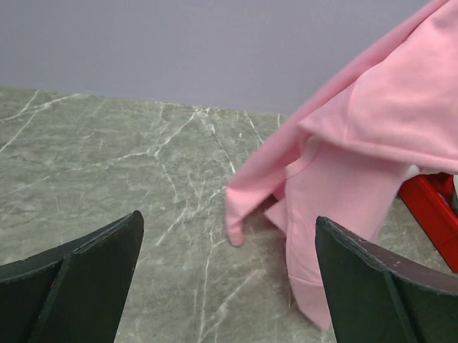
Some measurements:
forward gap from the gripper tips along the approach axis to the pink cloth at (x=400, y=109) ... 11.2 centimetres
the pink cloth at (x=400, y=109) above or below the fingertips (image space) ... above
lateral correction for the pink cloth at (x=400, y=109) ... right
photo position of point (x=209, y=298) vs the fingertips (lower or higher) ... lower
